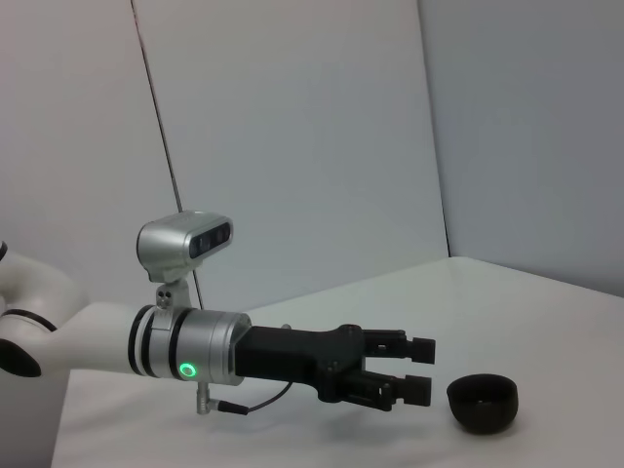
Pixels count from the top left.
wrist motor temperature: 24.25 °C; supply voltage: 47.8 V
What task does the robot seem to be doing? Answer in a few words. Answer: Reaching towards a small bowl
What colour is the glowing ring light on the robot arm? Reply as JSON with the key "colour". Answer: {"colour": "green"}
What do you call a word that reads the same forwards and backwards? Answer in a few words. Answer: A palindrome
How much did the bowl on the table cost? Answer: I can't tell the bowl's price from the photo.
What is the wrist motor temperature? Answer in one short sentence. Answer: The wrist motor temperature is 24.25 °C.
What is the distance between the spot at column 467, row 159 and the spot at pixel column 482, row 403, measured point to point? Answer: Approximately 0.492m
